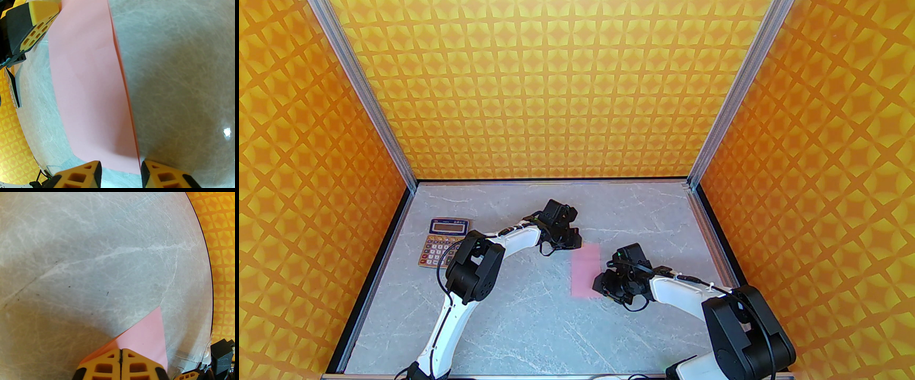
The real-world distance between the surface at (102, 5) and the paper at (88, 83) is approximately 0.066 m.
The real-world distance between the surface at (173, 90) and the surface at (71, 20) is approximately 0.109 m.
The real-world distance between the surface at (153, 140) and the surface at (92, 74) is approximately 0.066 m.
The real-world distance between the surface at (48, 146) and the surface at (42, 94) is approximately 0.133 m.
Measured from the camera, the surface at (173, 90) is 0.064 m away.
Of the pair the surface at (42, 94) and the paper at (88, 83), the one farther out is the surface at (42, 94).
